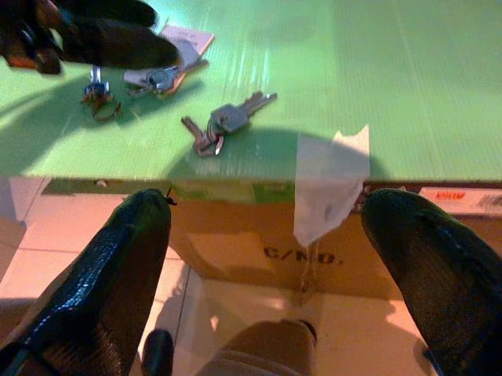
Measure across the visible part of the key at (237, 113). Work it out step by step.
Actual span ≈ 5.4 cm
Edges: (209, 128), (276, 94)
Span in the image = sqrt((276 - 209)^2 + (128 - 94)^2) = 75 px
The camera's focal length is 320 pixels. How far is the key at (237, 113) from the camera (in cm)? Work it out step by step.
Distance from the camera = focal length * actual span / span in the image = 320 * 5.4 / 75 = 23.0 cm
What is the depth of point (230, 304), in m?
0.721
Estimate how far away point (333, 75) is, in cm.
22.7
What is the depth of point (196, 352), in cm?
68.8
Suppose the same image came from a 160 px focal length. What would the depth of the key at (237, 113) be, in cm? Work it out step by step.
Distance from the camera = focal length * actual span / span in the image = 160 * 5.4 / 75 = 11.5 cm
